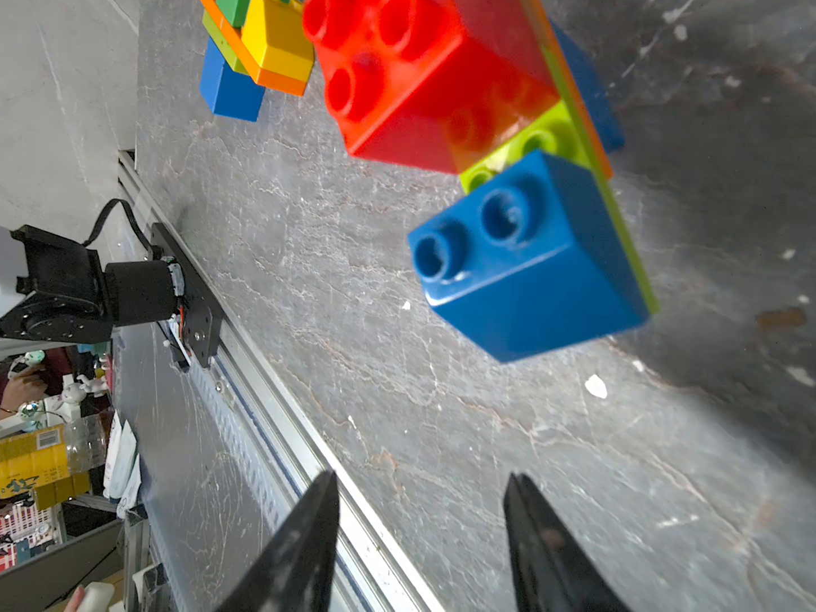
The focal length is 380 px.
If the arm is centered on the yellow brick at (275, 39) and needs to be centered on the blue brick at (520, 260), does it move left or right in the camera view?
right
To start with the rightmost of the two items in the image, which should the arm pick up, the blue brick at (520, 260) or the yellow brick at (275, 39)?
the blue brick
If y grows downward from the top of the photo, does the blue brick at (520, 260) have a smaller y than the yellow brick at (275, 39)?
no
